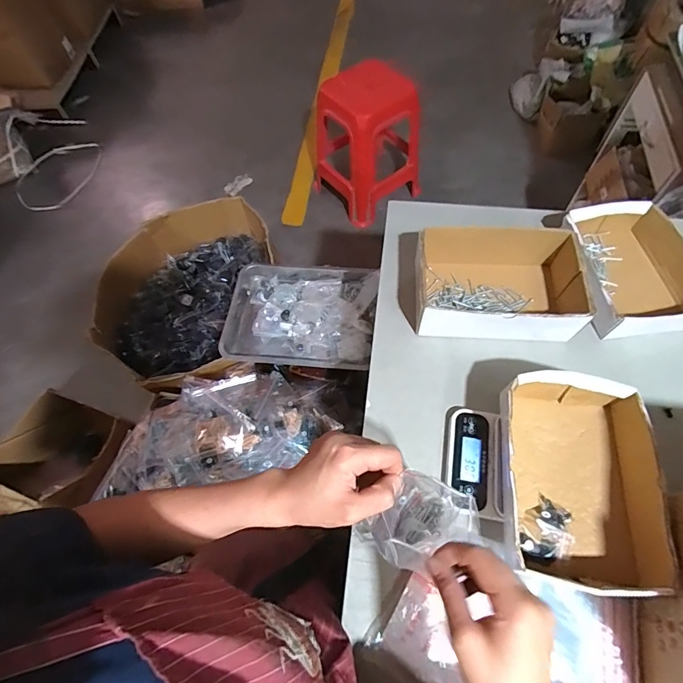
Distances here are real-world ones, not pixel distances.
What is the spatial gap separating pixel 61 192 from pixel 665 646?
9.180 ft

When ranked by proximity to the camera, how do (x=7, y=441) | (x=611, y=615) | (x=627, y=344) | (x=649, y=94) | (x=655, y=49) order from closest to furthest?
(x=611, y=615)
(x=627, y=344)
(x=7, y=441)
(x=649, y=94)
(x=655, y=49)

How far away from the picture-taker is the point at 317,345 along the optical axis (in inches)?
38.45

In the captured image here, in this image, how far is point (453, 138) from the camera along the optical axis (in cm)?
204.2

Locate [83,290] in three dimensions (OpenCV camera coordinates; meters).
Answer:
(-1.228, -0.243, 1.918)

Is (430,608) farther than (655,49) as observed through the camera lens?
No

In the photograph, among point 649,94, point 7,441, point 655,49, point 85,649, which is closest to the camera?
point 85,649

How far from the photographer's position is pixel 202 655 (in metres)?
0.253

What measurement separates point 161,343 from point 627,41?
2405 millimetres

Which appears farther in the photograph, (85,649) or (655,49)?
(655,49)

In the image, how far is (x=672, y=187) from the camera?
977 millimetres

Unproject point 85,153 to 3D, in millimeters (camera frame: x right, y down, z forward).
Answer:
(-1450, -1065, 2280)

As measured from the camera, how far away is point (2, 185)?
2.124 meters

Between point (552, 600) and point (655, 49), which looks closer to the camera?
point (552, 600)

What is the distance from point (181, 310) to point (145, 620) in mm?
1194

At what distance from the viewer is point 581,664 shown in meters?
0.471

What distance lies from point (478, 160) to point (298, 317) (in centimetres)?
150.2

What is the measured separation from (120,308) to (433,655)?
1.328 metres

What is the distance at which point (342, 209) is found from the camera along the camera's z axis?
75.68 inches

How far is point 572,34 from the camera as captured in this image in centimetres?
210.2

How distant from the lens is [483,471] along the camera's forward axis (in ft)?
1.857

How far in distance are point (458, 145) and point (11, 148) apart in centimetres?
232.0

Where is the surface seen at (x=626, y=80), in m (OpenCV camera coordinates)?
(1.290, -1.182, 1.827)
